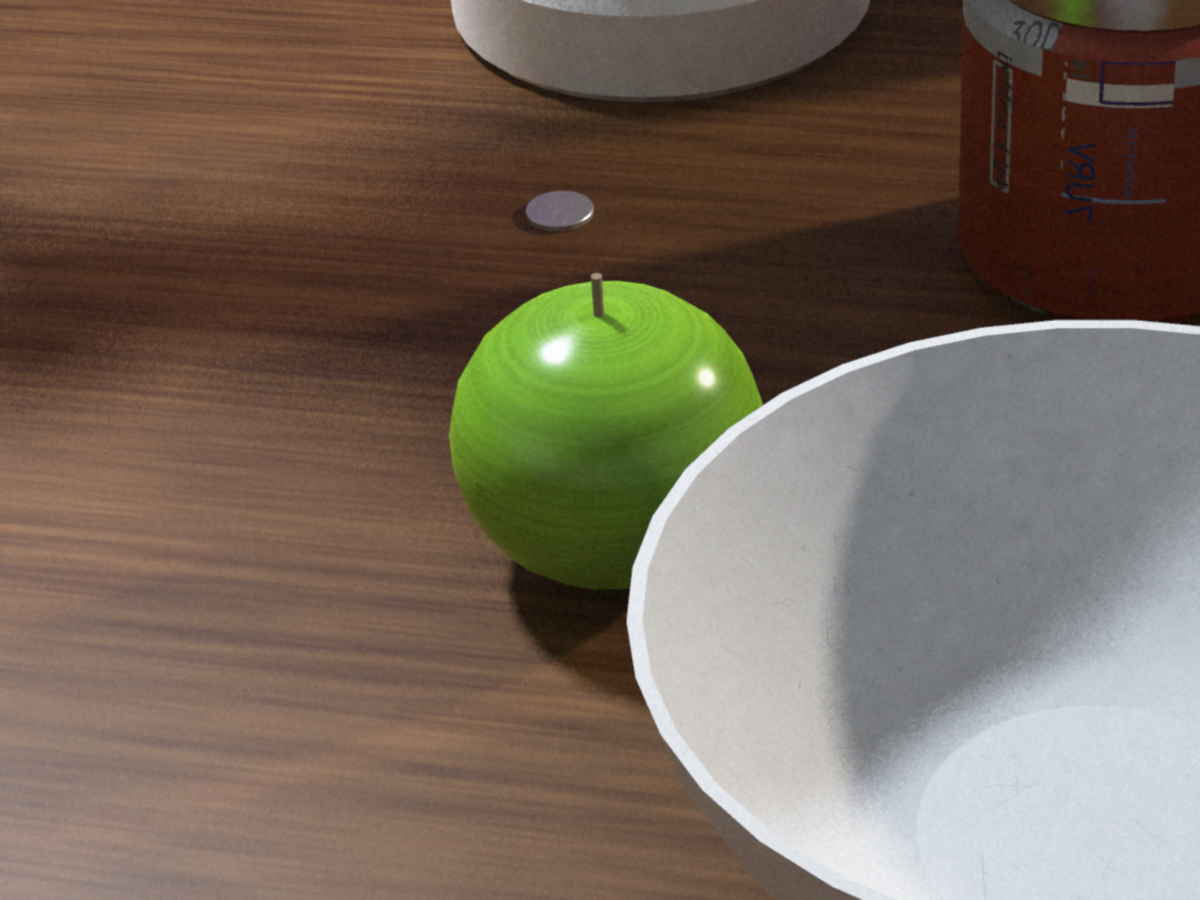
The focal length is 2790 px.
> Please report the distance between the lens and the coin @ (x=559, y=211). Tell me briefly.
The coin @ (x=559, y=211) appears at a camera distance of 79.0 centimeters.
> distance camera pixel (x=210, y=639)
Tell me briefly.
From the viewpoint of this photo, pixel (x=210, y=639) is 65.0 centimeters away.
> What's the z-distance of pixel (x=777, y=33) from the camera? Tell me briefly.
The z-distance from the camera to pixel (x=777, y=33) is 83.4 centimeters.
